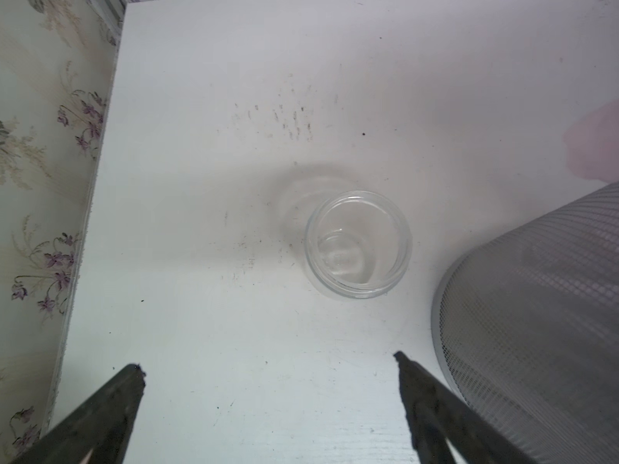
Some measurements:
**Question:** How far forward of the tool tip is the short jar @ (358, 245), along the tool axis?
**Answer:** About 19.7 centimeters, forward only.

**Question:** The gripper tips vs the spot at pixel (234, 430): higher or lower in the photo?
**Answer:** In the photo, the gripper tips appear higher than the spot at pixel (234, 430).

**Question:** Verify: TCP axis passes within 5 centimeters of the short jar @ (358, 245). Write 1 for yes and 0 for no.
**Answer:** 0

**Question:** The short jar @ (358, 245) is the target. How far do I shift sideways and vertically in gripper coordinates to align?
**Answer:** Move 9.9 centimeters right and 6.3 centimeters down.

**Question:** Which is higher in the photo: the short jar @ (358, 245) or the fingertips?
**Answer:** In the photo, the short jar @ (358, 245) appears higher than the fingertips.

